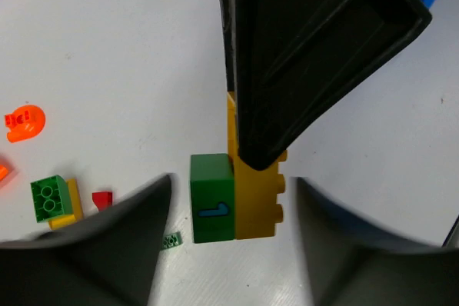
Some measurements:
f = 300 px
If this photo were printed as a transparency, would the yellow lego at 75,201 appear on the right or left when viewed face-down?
right

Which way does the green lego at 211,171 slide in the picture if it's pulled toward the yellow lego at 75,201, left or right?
left

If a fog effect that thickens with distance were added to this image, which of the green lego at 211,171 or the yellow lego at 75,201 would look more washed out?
the yellow lego

